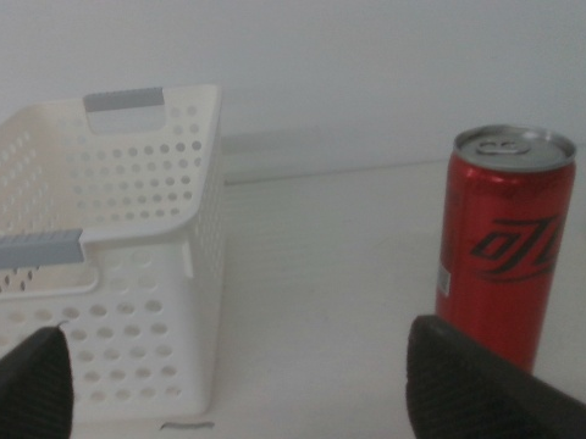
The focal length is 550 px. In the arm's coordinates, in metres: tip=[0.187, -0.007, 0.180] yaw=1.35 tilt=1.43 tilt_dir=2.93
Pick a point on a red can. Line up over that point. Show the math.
Red can: at (502, 244)
Going straight down, the gripper lands: below the picture
Offset right in the picture ≈ 0.126 m
Offset up in the picture ≈ 0.138 m
Picture right, in the arm's axes = (cos(yaw), sin(yaw)) = (cos(1.35), sin(1.35)) = (0.219, 0.976)
Picture up, in the arm's axes = (-sin(yaw), cos(yaw)) = (-0.976, 0.219)
Move = offset right × picture right + offset up × picture up = 0.126 × (0.219, 0.976) + 0.138 × (-0.976, 0.219) = (-0.107, 0.153) m
Target = tip + move = (0.187, -0.007) + (-0.107, 0.153) = (0.080, 0.146) m
Distance to move = √((-0.107)² + 0.153²) = 0.187 m
Lined up before the move (within 0.02 m)? 0.187 ≥ 0.02, so no
